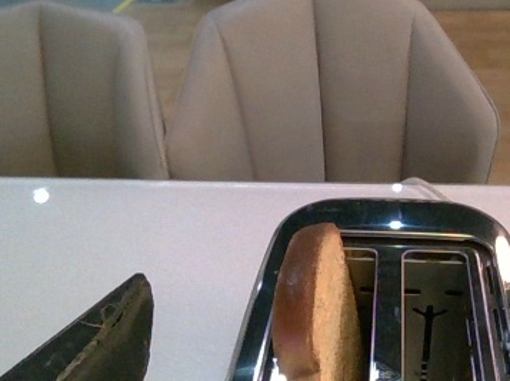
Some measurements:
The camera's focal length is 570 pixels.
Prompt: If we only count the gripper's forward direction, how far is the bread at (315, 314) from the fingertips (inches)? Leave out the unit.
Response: 4.4

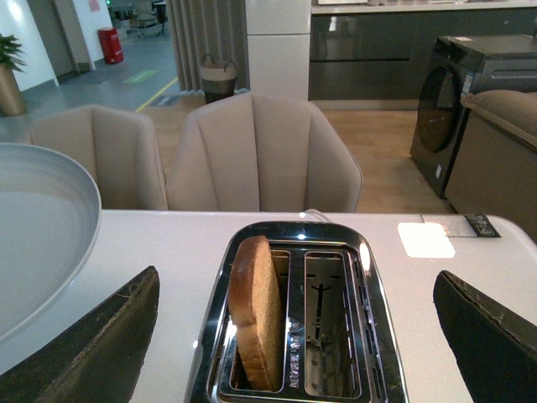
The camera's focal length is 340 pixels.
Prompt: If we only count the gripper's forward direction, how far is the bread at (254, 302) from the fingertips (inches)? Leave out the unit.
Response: 4.0

